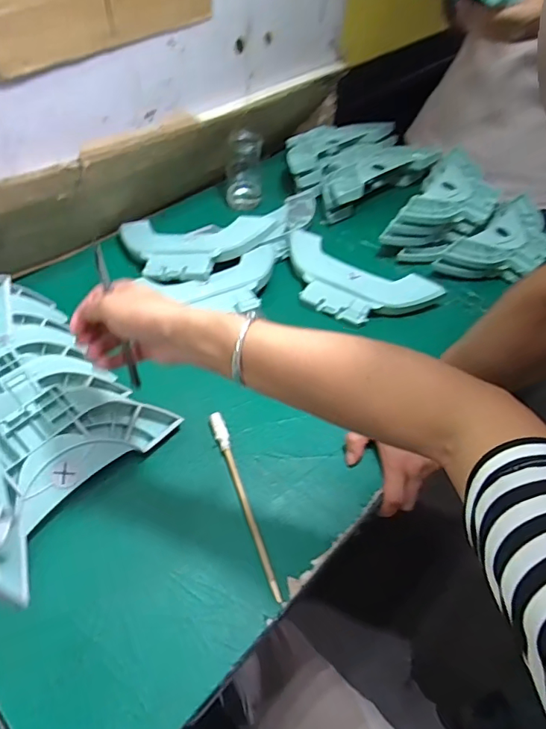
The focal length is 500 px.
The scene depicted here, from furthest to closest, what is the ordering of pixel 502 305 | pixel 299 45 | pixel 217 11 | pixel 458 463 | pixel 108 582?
pixel 299 45 > pixel 217 11 > pixel 108 582 > pixel 502 305 > pixel 458 463

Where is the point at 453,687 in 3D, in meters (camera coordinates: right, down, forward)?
(0.378, 0.677, 1.047)

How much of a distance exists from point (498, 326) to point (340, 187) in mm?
466

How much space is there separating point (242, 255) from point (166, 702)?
1.756 ft

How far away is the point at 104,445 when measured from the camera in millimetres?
523

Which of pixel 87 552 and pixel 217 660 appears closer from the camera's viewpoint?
pixel 217 660

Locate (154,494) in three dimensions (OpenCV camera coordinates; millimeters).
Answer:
(-125, 137, 527)

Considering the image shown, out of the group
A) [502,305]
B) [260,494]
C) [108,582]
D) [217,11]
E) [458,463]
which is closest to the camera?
[458,463]

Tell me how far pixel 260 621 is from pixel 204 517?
0.114 meters

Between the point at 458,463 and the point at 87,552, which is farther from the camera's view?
the point at 87,552

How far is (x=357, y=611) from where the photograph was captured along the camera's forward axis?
1.166 m

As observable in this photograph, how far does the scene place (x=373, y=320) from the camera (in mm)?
700

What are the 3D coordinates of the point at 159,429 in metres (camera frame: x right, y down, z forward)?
(-0.128, 0.073, 0.564)

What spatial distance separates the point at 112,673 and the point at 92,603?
60 millimetres

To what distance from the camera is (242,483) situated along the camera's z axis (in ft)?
1.744

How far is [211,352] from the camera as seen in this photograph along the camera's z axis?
0.387 meters

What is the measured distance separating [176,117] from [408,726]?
1191mm

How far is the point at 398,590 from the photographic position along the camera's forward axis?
1120 millimetres

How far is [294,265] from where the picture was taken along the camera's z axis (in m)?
0.752

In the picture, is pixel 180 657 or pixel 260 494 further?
pixel 260 494

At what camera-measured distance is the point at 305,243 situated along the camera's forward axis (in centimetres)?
75.3

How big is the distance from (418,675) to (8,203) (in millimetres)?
1183

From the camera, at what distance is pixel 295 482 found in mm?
540
